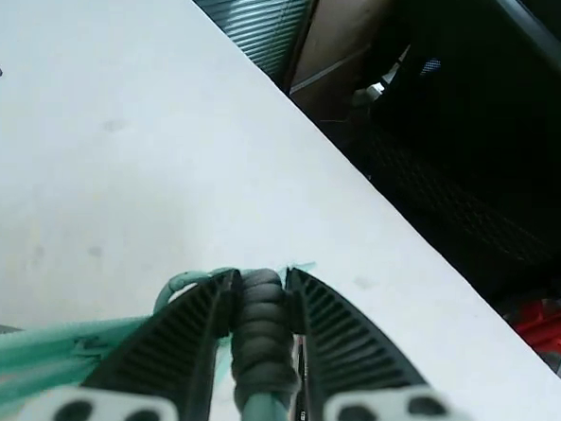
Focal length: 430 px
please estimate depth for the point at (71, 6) approximately 47.2 cm
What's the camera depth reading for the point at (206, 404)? approximately 9.3 cm
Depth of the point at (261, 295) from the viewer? approximately 12.8 cm
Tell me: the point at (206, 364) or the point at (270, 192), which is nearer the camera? the point at (206, 364)
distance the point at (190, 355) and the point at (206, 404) approximately 1.1 cm
